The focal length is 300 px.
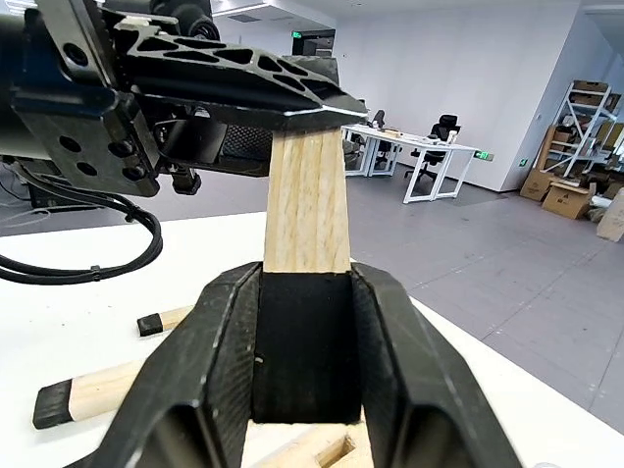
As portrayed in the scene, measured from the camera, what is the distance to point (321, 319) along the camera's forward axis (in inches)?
3.51

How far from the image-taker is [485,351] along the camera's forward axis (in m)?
0.405

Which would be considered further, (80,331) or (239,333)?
(80,331)

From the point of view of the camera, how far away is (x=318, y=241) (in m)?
0.101

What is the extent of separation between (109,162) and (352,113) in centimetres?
9.2

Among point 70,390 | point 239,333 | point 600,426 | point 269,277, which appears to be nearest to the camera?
point 239,333

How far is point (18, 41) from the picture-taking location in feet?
0.316

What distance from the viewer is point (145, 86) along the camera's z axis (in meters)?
0.108

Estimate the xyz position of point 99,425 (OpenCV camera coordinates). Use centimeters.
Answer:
(-18.1, 16.3, 24.1)

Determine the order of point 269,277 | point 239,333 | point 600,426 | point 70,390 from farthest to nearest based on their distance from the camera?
point 600,426 → point 70,390 → point 269,277 → point 239,333

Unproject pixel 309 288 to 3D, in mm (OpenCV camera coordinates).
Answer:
(-1, 18, 93)

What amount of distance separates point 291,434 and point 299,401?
22.7 centimetres

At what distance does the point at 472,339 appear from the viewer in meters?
0.423

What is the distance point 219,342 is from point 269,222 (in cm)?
5.3

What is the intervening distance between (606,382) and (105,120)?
6.926 ft

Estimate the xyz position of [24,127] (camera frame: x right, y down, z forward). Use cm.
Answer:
(-10.4, -3.9, 10.8)

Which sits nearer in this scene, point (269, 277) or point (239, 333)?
point (239, 333)

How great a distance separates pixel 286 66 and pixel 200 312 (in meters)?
0.095

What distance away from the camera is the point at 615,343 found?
1674mm

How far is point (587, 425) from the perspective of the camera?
316mm

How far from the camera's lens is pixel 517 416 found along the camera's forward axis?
31.6 cm

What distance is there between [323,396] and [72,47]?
13.1 cm

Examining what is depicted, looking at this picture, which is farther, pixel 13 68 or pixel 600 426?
pixel 600 426
